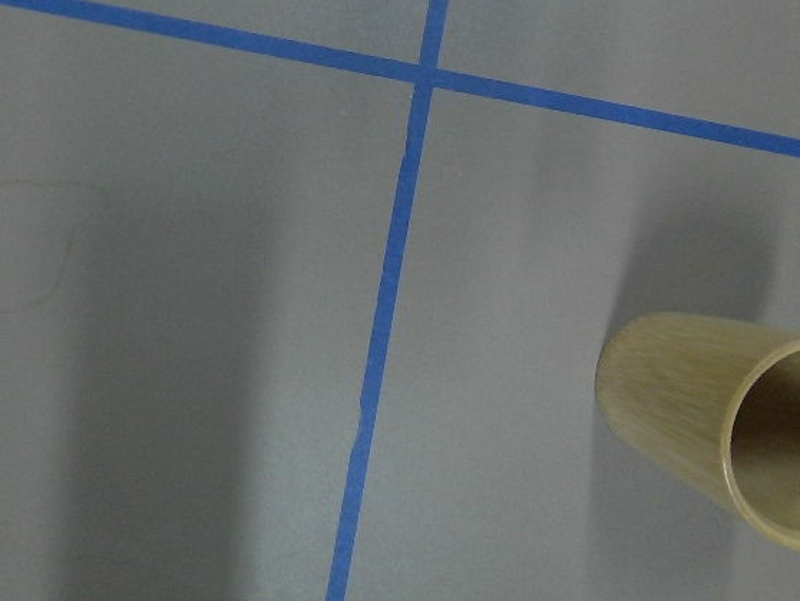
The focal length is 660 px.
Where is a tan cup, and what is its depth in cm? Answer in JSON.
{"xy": [754, 410], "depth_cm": 34.5}
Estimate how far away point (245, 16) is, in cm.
35.0
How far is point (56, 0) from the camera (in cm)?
34.2
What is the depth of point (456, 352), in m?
0.364
